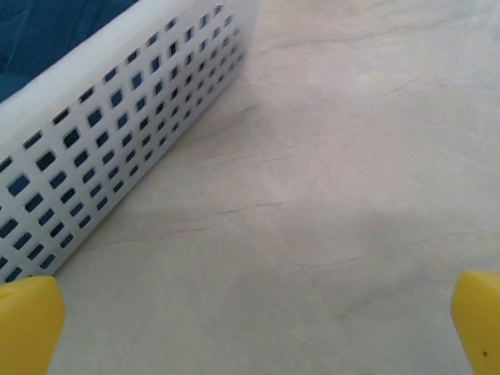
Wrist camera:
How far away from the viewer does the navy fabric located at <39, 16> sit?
15.9 cm
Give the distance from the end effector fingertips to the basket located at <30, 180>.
8.1 cm
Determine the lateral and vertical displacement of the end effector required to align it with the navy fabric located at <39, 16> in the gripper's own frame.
Left by 8.9 cm, up by 5.0 cm
